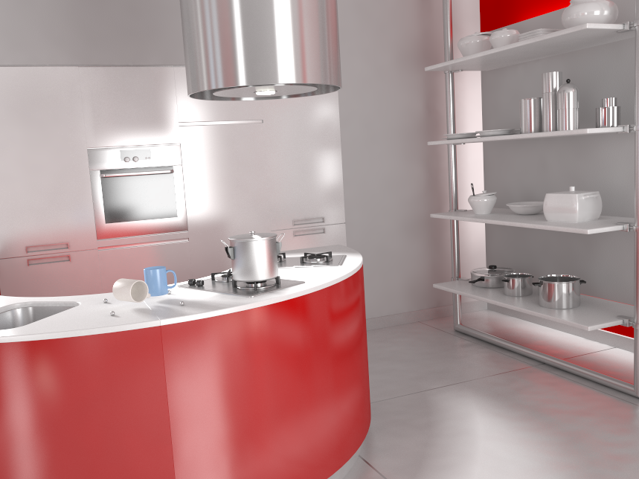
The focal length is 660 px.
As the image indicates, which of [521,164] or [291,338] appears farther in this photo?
[521,164]

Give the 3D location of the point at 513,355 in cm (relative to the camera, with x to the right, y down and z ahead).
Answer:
(128, 76, 434)

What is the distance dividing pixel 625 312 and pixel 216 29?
267 centimetres

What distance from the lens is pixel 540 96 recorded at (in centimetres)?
438

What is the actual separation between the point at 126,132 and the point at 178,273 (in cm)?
100

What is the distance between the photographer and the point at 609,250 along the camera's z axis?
13.0ft

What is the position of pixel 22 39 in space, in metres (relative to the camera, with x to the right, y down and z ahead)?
(-1.81, -1.22, 4.06)

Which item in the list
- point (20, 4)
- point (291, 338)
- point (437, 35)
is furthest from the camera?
point (437, 35)

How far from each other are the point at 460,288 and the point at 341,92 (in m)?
1.69

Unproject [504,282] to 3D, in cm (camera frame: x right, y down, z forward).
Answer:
(120, 28, 426)

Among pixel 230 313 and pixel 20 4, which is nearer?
pixel 230 313

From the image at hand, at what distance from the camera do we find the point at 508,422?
3278mm

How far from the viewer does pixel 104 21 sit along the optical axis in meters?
4.23

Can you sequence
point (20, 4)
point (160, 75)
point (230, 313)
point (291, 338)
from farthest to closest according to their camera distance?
point (160, 75)
point (20, 4)
point (291, 338)
point (230, 313)

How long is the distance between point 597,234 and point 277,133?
88.8 inches

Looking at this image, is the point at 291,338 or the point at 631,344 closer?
the point at 291,338

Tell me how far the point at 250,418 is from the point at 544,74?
255 centimetres

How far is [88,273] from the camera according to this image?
433 cm

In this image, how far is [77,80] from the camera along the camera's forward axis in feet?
13.8

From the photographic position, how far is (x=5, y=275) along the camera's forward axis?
4.14 m

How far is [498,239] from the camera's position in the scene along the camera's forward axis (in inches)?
194

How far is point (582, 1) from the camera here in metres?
3.49

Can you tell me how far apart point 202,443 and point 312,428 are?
0.48 metres
